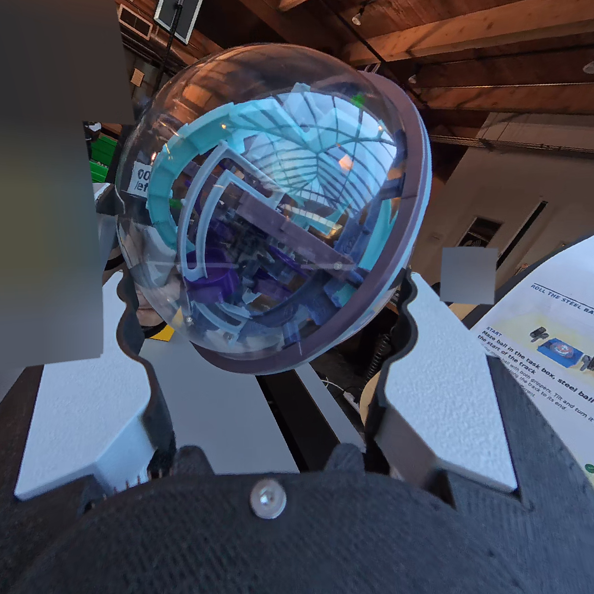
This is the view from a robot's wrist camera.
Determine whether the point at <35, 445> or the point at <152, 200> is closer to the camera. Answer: point at <35, 445>
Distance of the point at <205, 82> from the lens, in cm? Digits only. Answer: 12.1
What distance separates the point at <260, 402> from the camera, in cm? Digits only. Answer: 53.6
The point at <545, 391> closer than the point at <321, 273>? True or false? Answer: false
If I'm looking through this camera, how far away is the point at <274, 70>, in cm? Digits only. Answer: 11.8
